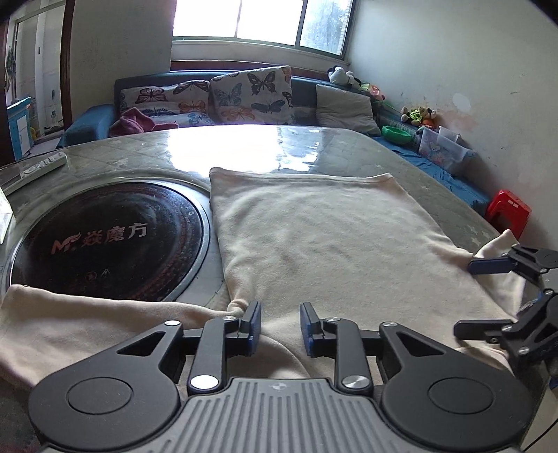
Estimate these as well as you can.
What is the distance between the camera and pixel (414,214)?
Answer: 13.1 inches.
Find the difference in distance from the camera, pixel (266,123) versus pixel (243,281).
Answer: 60.0 inches.
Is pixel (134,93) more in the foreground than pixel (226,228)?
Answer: No.
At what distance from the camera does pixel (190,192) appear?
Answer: 11.7 inches.
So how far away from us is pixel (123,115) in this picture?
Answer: 45.6 inches.
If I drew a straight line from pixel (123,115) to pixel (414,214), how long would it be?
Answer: 60.3 inches.
